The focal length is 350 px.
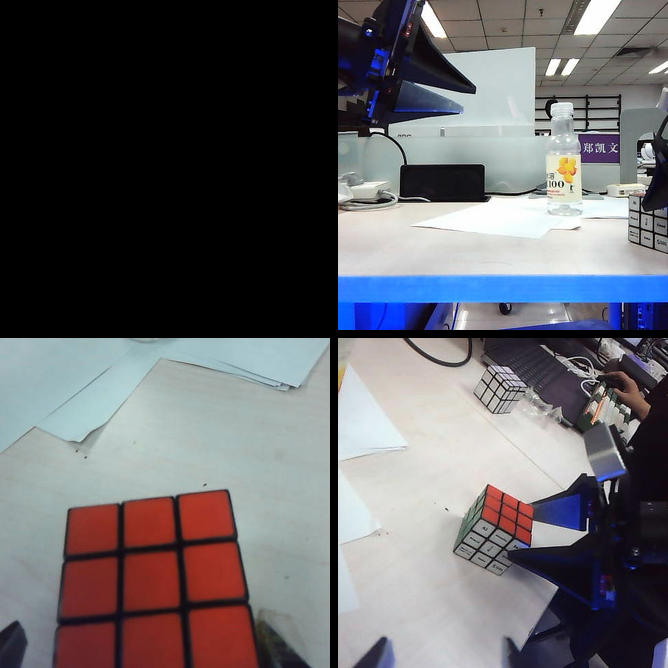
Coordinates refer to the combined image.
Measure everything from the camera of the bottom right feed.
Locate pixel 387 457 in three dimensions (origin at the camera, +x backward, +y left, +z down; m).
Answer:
(-0.391, 0.130, -0.051)

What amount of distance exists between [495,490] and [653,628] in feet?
1.768

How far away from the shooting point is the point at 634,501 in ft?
0.994

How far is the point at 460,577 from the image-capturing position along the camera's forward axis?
0.337 metres

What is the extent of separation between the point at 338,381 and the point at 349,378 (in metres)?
0.187

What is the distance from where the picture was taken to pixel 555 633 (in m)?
1.153

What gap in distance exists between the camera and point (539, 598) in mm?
377

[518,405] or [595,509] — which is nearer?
[595,509]

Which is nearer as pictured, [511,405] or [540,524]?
[540,524]

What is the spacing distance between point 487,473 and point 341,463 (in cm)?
19.5

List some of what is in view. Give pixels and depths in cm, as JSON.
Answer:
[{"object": "desk", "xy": [428, 453], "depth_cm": 43.8}]

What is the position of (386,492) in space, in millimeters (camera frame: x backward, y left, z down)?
(-356, 120, -11)

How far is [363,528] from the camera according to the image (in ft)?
1.024

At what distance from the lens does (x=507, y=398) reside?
608 millimetres

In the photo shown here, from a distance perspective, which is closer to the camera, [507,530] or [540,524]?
[507,530]

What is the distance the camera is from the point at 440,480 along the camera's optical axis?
0.417 meters

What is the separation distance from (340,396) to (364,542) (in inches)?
8.34

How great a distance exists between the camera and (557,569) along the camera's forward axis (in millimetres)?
318
